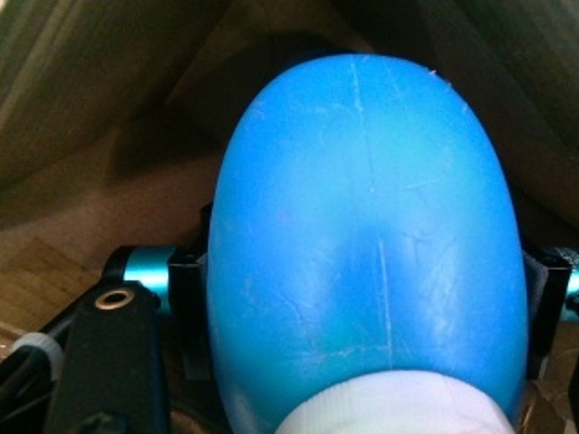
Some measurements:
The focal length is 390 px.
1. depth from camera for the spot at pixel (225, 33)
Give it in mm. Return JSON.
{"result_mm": 196}
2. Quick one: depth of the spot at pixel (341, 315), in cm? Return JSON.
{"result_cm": 6.6}
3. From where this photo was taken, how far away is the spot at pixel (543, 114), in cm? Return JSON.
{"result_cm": 7.7}
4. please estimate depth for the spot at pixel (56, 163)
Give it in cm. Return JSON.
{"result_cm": 10.7}
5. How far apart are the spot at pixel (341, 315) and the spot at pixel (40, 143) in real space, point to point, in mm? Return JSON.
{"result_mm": 72}
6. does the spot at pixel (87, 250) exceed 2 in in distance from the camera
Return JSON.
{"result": true}
